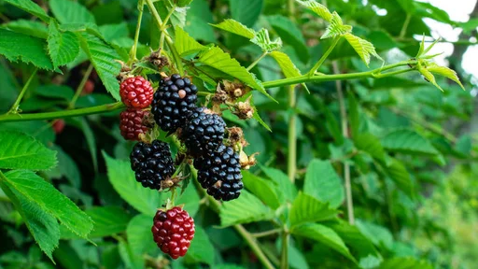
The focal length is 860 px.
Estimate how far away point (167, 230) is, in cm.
37.3
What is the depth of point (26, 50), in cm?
38.6
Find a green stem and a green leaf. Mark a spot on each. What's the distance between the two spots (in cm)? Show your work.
Green stem: at (339, 77), depth ≈ 36.1 cm
Green leaf: at (49, 200), depth ≈ 35.0 cm
Offset across the image ≈ 13.0 cm
Depth offset = 36.1 - 35.0 = 1.1 cm
Total distance = √(offset across the image² + depth offset²) = √(13.0² + 1.1²) = 13.0 cm
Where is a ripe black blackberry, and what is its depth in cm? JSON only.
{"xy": [174, 102], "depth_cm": 34.7}
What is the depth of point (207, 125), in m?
0.34
